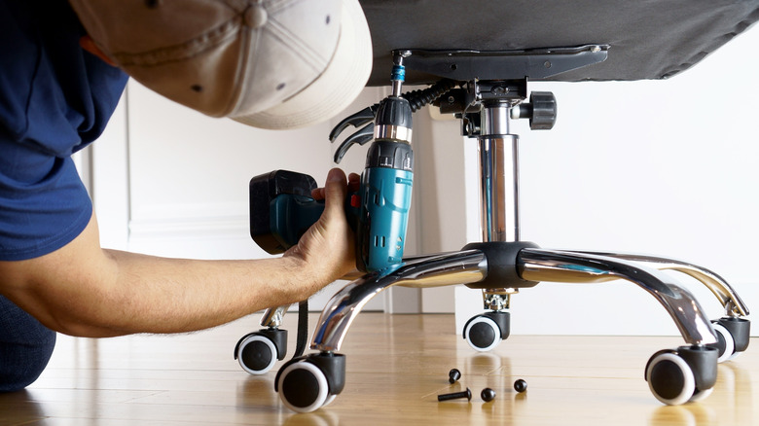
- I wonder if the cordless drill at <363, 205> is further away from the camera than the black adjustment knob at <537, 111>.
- nope
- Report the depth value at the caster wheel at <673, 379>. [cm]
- 111.2 centimeters
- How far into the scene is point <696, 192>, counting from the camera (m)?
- 1.778 meters
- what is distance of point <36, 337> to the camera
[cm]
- 131.7 centimeters
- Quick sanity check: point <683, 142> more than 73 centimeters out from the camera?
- yep
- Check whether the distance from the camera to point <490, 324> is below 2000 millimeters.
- yep
